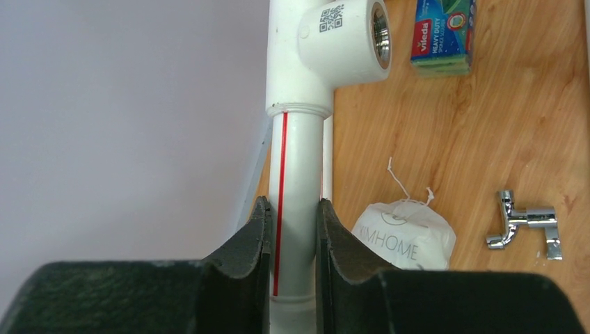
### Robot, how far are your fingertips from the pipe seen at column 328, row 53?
Around 72 mm, I'd say.

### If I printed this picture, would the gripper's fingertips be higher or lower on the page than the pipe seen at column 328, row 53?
In the picture, the gripper's fingertips appear lower than the pipe seen at column 328, row 53.

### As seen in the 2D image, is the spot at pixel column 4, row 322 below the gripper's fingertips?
Yes.

